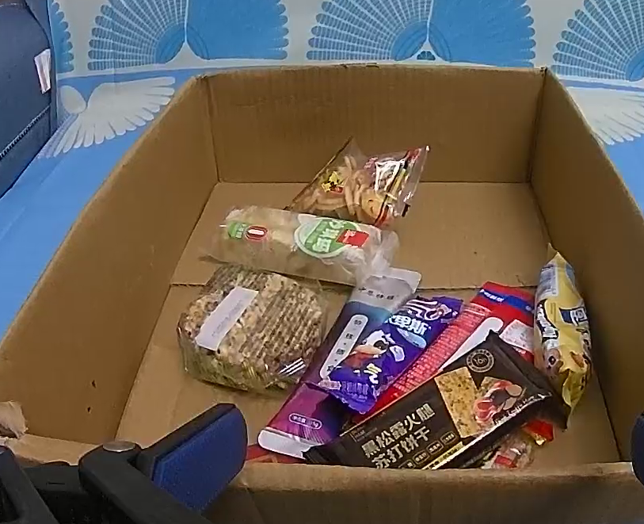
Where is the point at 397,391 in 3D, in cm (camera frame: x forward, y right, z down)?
(28.7, 3.6, 6.4)

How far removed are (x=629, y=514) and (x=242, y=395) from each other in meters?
0.216

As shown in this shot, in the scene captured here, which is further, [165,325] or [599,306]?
[165,325]

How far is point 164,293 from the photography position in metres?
0.393

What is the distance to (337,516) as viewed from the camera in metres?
0.174

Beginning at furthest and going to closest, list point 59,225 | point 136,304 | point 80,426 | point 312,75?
1. point 59,225
2. point 312,75
3. point 136,304
4. point 80,426

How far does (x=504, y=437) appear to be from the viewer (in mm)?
251

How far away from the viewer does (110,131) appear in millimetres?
685

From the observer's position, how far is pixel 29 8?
0.682 meters

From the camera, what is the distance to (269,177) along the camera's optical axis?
0.495m

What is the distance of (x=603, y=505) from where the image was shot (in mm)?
149

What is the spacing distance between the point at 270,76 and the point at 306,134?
0.184 feet

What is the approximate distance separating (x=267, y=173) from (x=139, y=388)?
225mm

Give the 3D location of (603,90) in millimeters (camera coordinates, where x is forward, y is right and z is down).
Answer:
(651, 340, -216)

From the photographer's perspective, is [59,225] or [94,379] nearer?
[94,379]

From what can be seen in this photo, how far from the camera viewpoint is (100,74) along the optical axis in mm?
734

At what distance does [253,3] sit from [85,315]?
0.513m

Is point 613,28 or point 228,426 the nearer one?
point 228,426

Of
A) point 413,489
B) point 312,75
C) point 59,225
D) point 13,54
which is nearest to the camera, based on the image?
point 413,489

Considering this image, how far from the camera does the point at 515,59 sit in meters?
0.672

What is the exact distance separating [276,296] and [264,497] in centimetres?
18.2

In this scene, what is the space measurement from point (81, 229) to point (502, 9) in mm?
566

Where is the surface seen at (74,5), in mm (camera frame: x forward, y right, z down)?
(685, -341, -331)
